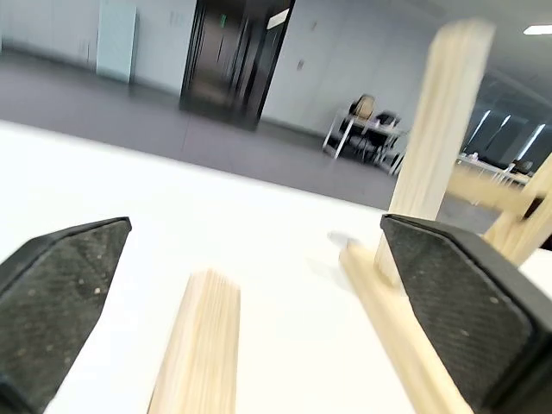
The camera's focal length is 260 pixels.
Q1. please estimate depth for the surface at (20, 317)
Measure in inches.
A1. 2.2

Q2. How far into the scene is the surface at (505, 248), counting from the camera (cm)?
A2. 30.3

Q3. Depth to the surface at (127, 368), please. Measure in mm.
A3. 154

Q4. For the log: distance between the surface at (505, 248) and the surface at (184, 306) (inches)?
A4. 14.0

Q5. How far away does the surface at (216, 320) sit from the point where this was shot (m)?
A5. 0.193

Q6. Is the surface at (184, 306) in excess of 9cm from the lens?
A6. Yes.

